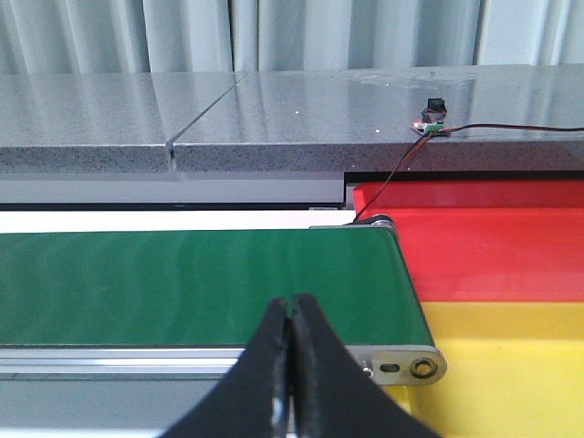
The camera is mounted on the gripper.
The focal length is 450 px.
[request] Distance of pixel (x=338, y=242) from camera < 80cm? Reply YES or NO.
[reply] YES
[request] If I'm looking through this camera, how far away is pixel (x=289, y=69)?
[reply] 120.6cm from the camera.
[request] What distance is pixel (x=224, y=161) from the camera at?
[reply] Roughly 57.3cm.
